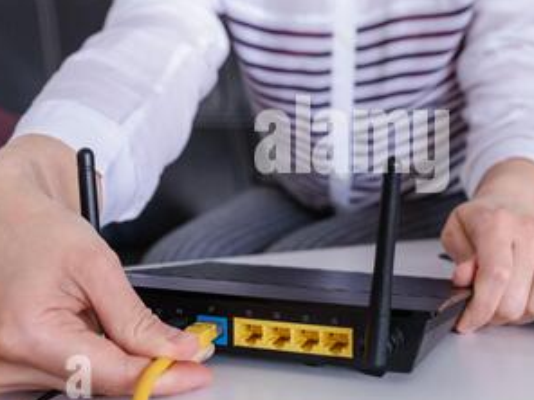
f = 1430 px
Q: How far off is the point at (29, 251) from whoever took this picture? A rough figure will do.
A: approx. 92 centimeters
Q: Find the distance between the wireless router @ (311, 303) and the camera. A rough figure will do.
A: approx. 91 centimeters
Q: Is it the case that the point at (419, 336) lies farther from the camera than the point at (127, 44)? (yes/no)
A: no
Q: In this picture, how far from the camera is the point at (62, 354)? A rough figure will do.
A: approx. 88 centimeters
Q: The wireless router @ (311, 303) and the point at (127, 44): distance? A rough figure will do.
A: approx. 45 centimeters
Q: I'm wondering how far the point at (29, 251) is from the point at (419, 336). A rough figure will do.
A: approx. 25 centimeters
